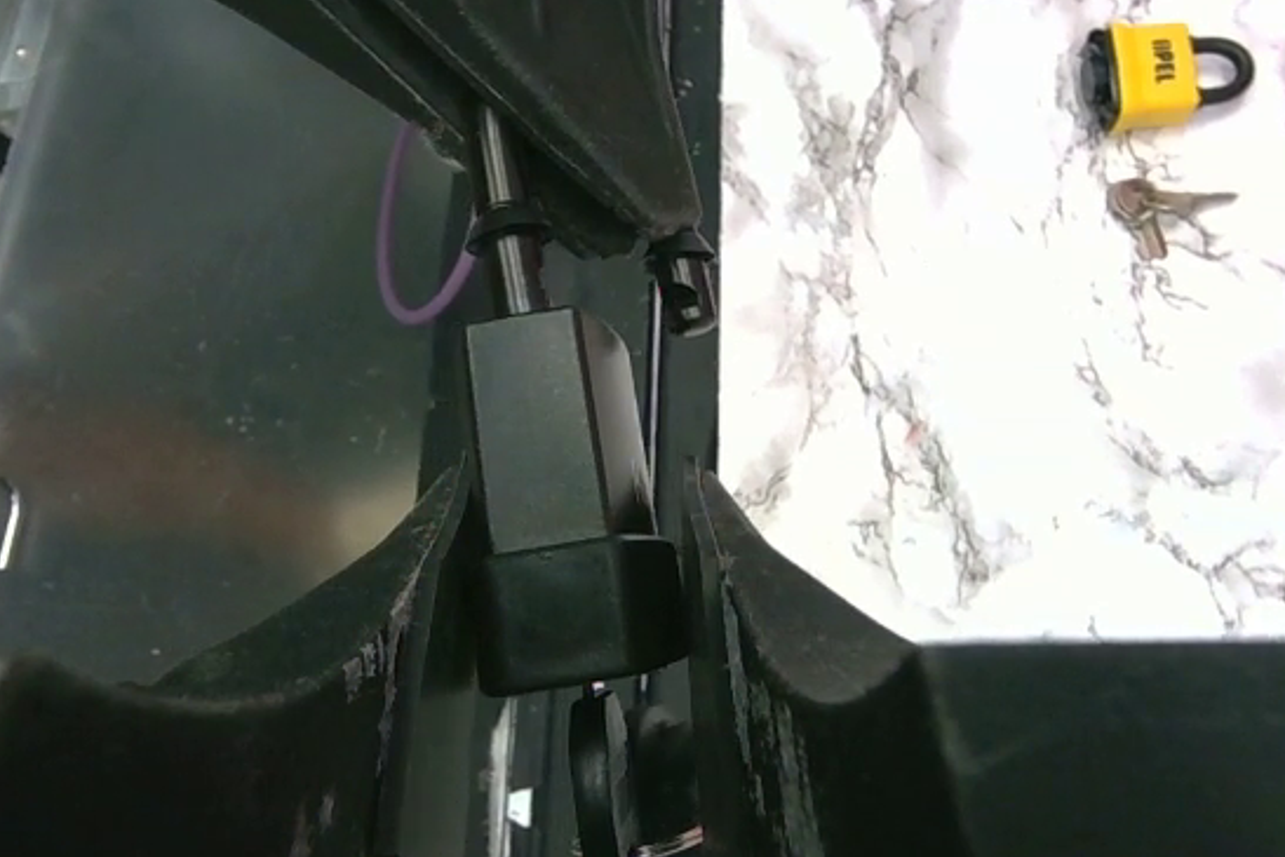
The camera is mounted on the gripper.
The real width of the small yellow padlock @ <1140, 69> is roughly 0.046 m.
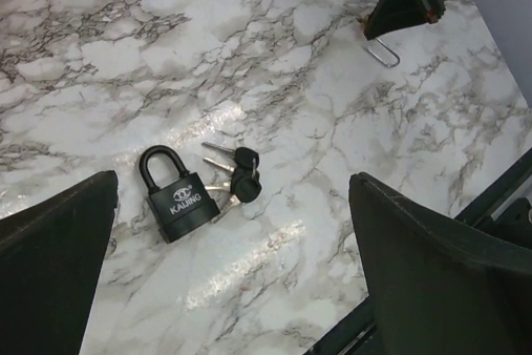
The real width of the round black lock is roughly 0.051 m.
